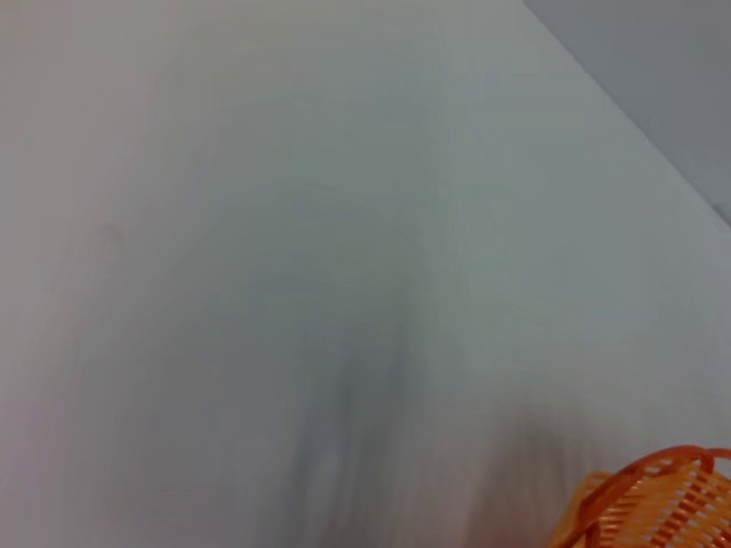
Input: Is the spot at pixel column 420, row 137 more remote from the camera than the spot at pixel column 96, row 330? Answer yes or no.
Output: yes
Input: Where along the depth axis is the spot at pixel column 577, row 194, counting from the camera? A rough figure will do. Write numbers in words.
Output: three hundred thirty-eight millimetres
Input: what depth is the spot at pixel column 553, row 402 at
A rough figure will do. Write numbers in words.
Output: two hundred sixty-seven millimetres
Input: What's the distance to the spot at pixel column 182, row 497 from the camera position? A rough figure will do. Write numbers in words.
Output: one hundred forty-seven millimetres
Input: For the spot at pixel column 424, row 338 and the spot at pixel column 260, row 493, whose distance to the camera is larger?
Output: the spot at pixel column 424, row 338
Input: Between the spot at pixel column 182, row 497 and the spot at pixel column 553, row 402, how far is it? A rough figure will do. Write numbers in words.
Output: one hundred sixty-three millimetres
